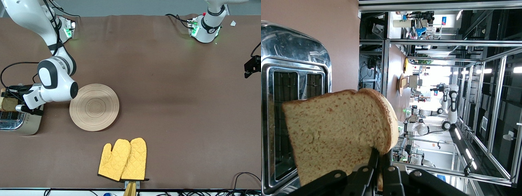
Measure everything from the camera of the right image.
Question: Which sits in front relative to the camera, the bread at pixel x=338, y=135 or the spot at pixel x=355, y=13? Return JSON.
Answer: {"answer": "bread at pixel x=338, y=135"}

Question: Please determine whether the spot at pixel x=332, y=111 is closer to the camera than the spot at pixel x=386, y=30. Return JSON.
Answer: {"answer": true}

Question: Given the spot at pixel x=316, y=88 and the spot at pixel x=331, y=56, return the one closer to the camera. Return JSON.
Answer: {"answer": "spot at pixel x=316, y=88"}

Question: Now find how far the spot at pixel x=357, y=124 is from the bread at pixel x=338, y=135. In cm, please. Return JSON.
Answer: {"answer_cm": 2.5}

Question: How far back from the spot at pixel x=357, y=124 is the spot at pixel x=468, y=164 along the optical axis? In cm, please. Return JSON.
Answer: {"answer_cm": 126.9}

